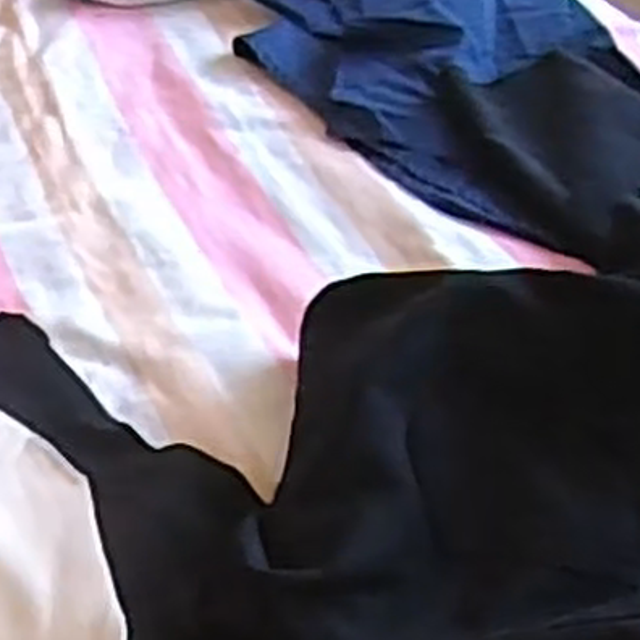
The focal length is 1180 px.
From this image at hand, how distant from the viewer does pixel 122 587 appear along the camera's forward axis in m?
0.480

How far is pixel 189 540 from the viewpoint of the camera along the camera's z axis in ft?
1.644

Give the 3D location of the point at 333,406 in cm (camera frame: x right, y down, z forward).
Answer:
(0.6, 3.9, 53.2)

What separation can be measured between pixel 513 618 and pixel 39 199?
409 millimetres

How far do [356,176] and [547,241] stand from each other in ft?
0.429

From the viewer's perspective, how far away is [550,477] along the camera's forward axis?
522 mm

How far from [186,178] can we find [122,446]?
23.9 cm

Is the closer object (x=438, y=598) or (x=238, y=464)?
(x=438, y=598)

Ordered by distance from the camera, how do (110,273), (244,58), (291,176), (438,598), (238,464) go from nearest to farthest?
(438,598) < (238,464) < (110,273) < (291,176) < (244,58)

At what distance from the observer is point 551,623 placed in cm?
45.5

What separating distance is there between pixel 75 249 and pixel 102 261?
20mm

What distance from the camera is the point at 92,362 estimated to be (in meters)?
0.607

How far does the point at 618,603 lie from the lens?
0.457 metres

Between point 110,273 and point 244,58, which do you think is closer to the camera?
point 110,273

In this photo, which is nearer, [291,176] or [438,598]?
[438,598]

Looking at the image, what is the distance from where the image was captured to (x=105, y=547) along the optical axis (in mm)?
500

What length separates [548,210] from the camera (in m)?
0.693

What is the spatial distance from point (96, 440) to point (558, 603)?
0.232m

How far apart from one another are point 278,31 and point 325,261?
0.236 meters

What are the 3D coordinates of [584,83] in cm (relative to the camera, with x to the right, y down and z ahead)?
(17.2, -15.3, 77.9)

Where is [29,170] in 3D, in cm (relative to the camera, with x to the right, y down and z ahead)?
(-18.0, -9.2, 74.4)

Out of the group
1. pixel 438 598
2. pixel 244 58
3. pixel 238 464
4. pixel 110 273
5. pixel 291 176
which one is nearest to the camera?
pixel 438 598

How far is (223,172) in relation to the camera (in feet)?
2.468
